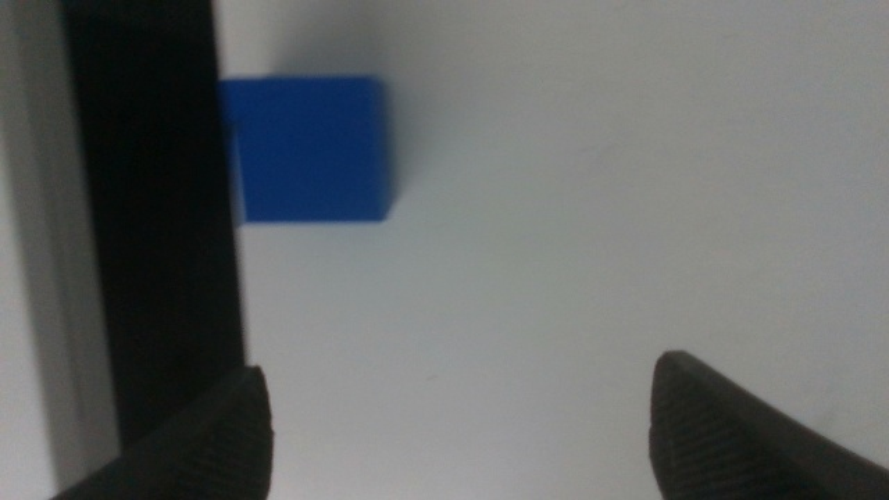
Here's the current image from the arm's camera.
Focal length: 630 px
> how far should the hand go to the side and up or down to be in front of the blue cube located at (309, 147)
(Unit: mm)
Move 48 millimetres left and 30 millimetres up to align with the blue cube located at (309, 147).
> From the tips of the fingers, how far forward along the approach axis is the blue cube located at (309, 147)? (Unit: mm)
The blue cube located at (309, 147): 103 millimetres.
